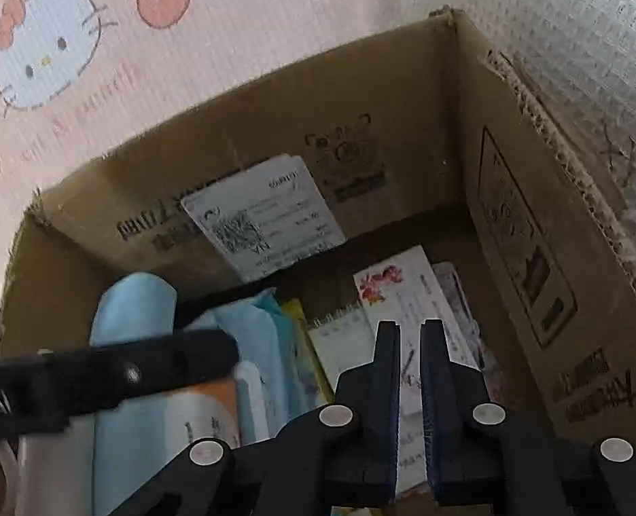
which nearer the open cardboard box at pixel 577,307 or the spot at 456,487: The spot at 456,487.
the spot at 520,194 depth (from camera): 0.16 metres.
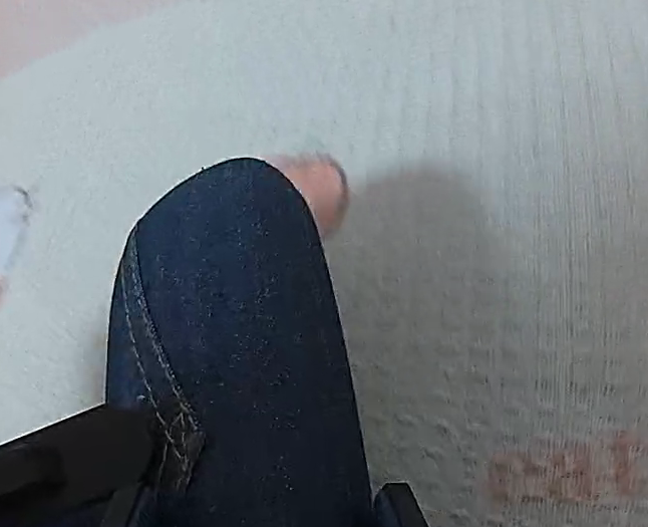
which nearer the spot at 422,367 or the spot at 550,48: The spot at 422,367.
the spot at 489,419 depth (from camera): 0.17 metres.
